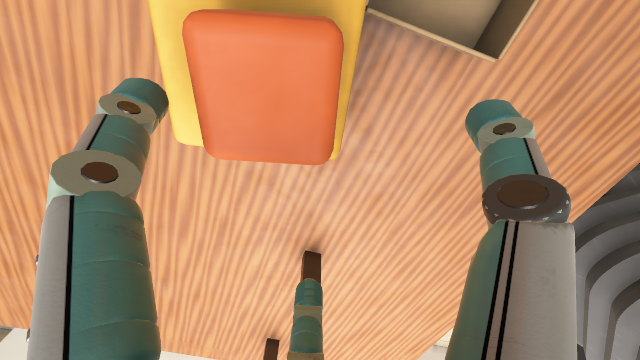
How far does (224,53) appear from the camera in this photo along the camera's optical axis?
0.095 meters

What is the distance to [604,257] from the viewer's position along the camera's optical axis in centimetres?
41.0

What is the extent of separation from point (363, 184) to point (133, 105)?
245 millimetres

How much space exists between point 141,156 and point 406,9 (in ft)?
0.694

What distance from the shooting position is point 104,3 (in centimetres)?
21.3

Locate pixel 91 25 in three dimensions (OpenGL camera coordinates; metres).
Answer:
(-0.192, 0.130, -0.222)

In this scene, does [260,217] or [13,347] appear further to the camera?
[13,347]

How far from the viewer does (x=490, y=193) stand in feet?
0.236

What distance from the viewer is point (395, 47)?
228 mm

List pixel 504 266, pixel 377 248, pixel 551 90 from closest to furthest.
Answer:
pixel 504 266 → pixel 551 90 → pixel 377 248

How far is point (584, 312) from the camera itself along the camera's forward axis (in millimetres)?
486

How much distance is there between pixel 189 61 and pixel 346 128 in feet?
0.609

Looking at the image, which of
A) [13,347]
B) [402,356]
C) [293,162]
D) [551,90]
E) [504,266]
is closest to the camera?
[504,266]

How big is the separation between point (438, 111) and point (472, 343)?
0.246 m

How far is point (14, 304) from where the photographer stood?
0.447 metres

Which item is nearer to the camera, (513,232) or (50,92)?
(513,232)

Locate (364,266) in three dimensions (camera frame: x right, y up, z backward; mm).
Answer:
(64, -125, -382)

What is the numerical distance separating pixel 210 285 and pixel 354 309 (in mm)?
236

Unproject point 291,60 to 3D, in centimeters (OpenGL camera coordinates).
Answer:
(-1.0, 4.3, -9.6)

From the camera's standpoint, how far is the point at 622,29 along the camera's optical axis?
0.716 feet

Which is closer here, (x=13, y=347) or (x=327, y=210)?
(x=327, y=210)

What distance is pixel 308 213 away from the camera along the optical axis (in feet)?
1.082

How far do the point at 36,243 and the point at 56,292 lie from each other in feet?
1.562
